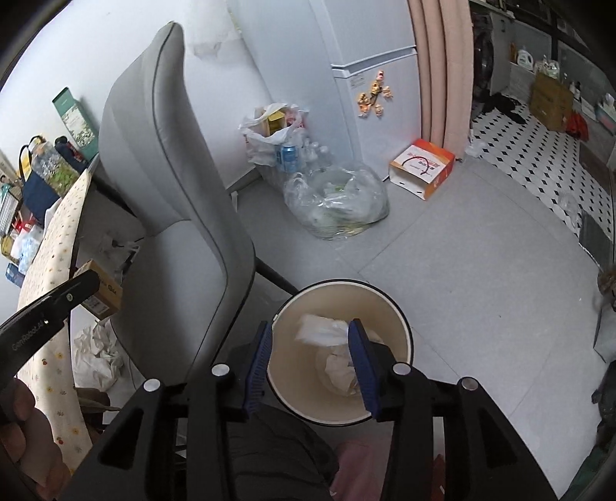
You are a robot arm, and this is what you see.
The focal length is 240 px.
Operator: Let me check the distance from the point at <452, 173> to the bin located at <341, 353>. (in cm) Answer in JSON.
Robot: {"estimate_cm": 96.6}
